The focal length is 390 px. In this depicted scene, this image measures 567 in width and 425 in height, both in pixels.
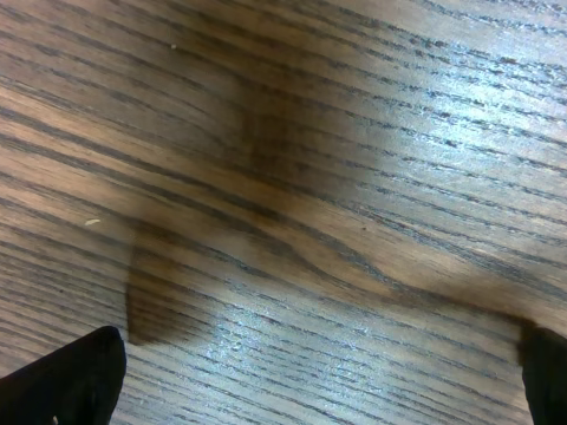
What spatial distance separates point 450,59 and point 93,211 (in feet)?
0.30

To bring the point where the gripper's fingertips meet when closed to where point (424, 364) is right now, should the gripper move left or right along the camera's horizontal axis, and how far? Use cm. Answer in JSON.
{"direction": "right", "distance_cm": 2.9}

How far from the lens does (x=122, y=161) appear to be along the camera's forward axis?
0.315ft

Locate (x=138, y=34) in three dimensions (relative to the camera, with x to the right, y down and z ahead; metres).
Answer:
(-0.032, -0.039, 0.088)

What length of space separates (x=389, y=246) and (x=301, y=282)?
0.02 metres

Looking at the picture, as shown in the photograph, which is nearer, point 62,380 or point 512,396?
point 62,380

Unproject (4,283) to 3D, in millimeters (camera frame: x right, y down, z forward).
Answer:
(-75, 19, 110)

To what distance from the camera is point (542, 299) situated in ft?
0.29

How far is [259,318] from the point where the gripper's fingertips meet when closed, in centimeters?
1.7

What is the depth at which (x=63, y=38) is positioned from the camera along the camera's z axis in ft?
0.30

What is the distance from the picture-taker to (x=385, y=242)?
91 mm

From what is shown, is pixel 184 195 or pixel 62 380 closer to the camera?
pixel 62 380

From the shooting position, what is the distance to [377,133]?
0.09m

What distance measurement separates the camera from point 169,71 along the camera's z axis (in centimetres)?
8.9

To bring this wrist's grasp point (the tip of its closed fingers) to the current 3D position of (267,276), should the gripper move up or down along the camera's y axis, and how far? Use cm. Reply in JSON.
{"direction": "up", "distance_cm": 1.8}

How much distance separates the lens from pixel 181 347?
107 mm

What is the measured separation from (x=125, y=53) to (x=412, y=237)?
78mm

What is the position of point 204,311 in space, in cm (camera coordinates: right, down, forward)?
(-2.0, 2.6, 10.3)

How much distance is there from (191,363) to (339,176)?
0.215 feet

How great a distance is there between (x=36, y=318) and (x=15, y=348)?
0.041 feet

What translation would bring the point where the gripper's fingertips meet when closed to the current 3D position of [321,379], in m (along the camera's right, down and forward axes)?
(0.002, 0.012, 0.009)

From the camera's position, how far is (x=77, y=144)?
0.10 m

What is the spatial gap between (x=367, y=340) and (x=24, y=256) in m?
0.09

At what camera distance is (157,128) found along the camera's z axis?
3.65 inches

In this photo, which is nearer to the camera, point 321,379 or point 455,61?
point 455,61
